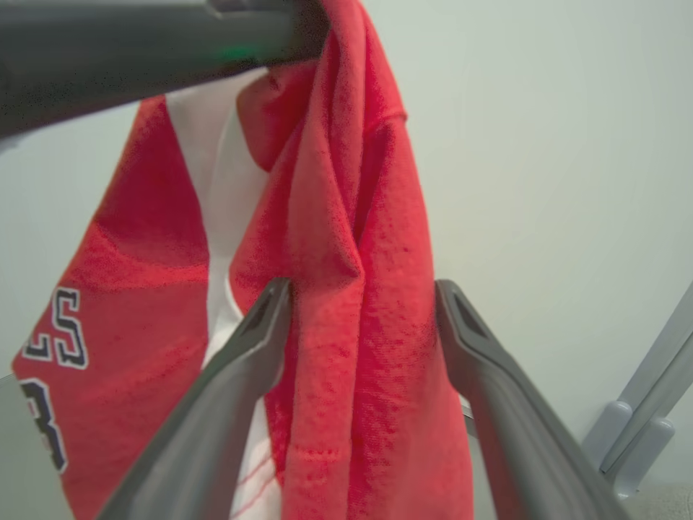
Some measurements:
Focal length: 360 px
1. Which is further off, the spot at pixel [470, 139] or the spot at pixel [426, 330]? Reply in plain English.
I think the spot at pixel [470, 139].
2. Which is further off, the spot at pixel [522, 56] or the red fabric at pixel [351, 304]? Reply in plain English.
I think the spot at pixel [522, 56].
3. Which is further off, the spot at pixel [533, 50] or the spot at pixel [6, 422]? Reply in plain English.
I think the spot at pixel [6, 422].
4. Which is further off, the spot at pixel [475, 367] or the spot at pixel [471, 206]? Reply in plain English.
I think the spot at pixel [471, 206].
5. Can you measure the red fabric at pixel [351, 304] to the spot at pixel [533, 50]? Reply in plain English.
They're about 600 millimetres apart.
